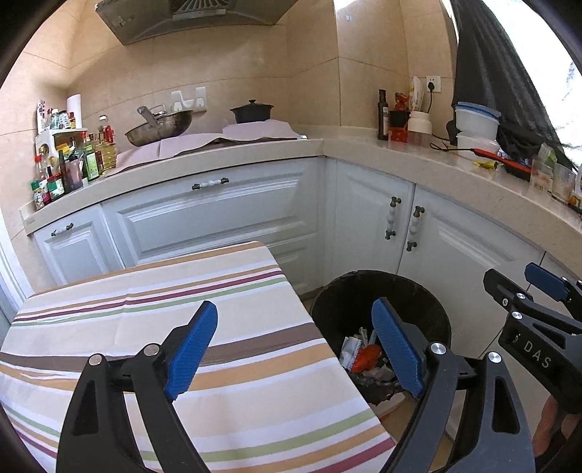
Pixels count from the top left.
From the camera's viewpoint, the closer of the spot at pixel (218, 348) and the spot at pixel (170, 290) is the spot at pixel (218, 348).
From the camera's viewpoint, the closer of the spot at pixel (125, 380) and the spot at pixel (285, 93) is the spot at pixel (125, 380).
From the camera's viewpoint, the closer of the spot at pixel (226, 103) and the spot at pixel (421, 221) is the spot at pixel (421, 221).
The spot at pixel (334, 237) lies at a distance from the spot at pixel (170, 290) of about 26 in.
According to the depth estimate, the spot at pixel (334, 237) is 34 in from the camera.
